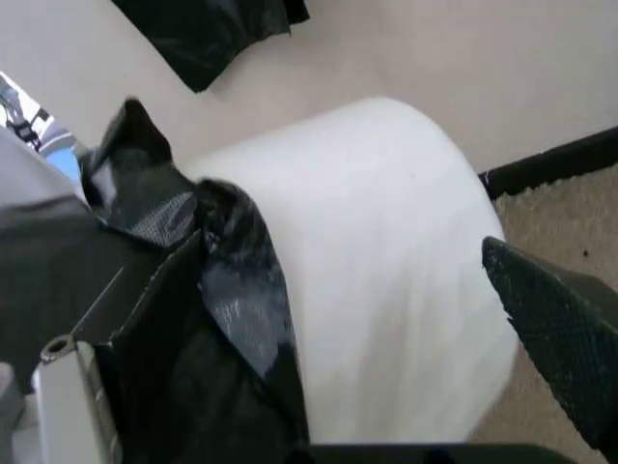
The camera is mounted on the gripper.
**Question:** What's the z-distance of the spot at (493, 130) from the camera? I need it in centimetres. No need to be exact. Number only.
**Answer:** 47

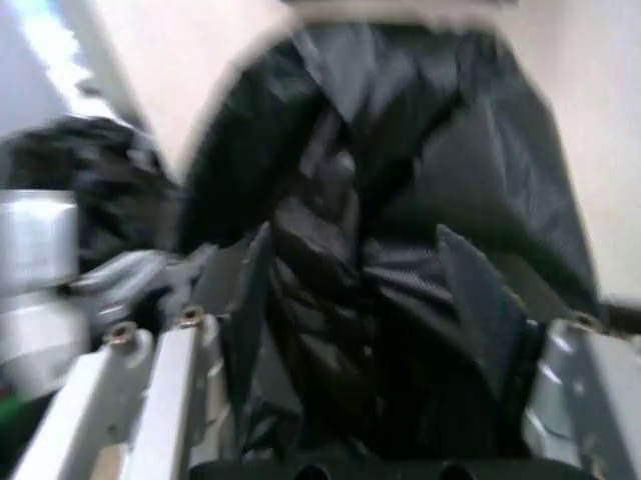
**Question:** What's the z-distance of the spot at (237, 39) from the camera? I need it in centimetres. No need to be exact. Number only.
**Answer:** 48

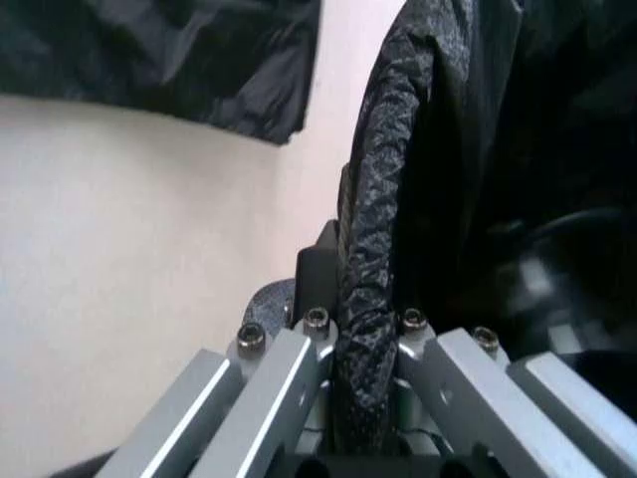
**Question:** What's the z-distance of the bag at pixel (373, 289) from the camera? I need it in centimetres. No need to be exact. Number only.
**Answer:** 9

